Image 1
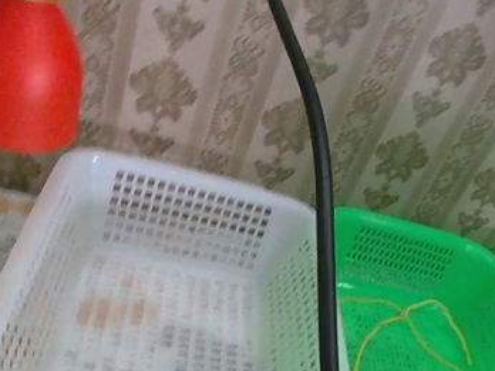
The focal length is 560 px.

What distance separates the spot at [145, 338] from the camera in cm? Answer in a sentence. Its depth is about 52.8 centimetres.
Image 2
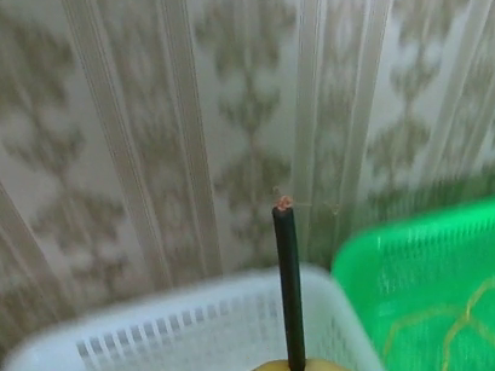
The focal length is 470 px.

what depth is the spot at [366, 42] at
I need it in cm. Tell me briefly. About 34.6 centimetres from the camera.
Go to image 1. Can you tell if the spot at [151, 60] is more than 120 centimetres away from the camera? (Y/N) N
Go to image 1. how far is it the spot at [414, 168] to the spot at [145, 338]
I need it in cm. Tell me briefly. Around 36.9 centimetres.
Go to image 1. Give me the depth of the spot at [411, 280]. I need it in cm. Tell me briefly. 68.2 centimetres from the camera.
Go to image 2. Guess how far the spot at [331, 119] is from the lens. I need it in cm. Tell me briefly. 38.5 centimetres from the camera.
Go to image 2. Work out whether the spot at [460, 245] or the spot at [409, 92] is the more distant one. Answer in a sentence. The spot at [460, 245] lies farther out.
